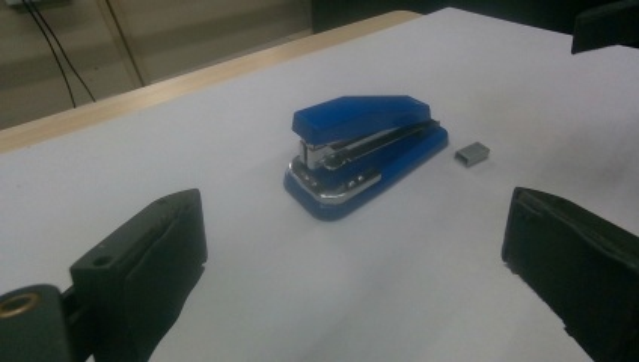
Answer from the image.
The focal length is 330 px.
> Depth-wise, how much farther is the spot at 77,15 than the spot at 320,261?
0.888 m
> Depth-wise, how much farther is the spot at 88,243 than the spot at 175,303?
0.129 m
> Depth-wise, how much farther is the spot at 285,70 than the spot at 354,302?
0.211 m
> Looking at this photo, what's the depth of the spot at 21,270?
0.190 m
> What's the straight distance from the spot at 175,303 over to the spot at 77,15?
1.391 m
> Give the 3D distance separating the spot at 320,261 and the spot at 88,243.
0.146 m
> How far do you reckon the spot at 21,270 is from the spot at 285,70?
0.296 m
